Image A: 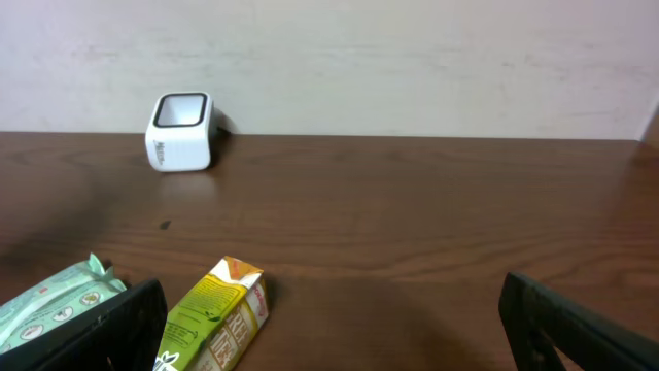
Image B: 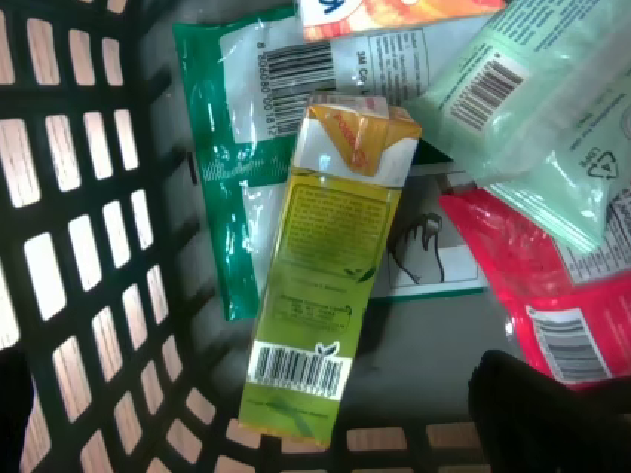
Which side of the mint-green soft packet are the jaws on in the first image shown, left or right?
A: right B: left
A
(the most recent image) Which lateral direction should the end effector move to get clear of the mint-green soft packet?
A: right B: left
B
